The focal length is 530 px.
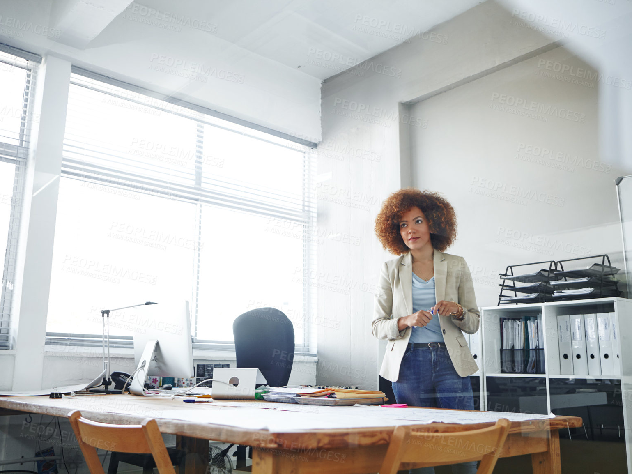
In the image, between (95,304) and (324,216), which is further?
(324,216)

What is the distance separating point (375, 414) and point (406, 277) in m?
0.91

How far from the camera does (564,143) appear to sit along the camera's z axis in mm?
3319

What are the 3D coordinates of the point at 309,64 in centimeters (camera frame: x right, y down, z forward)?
(-6, -150, 465)

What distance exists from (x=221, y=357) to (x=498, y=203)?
7.22ft

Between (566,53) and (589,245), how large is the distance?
123 cm

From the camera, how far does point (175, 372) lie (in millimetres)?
2295

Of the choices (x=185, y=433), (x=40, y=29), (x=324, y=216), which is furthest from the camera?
(x=324, y=216)

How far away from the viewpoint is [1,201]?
315 cm

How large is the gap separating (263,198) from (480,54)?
2.03 metres

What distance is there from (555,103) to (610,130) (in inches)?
16.4

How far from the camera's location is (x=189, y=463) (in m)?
1.82

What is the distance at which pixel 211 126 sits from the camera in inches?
169

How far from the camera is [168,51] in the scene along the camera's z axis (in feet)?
13.0

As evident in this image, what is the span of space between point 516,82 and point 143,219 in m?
2.72

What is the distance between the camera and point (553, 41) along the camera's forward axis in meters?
3.37

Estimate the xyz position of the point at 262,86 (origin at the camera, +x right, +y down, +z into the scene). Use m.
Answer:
(-0.46, -1.27, 4.52)

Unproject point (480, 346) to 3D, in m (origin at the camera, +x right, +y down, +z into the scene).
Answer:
(0.96, 0.63, 3.11)

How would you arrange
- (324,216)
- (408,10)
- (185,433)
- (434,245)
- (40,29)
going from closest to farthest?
(185,433)
(434,245)
(40,29)
(408,10)
(324,216)

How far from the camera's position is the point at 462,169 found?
3.88 m

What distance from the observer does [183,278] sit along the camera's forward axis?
3.89m

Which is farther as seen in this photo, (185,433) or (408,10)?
(408,10)

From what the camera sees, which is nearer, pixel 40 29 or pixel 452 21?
pixel 40 29
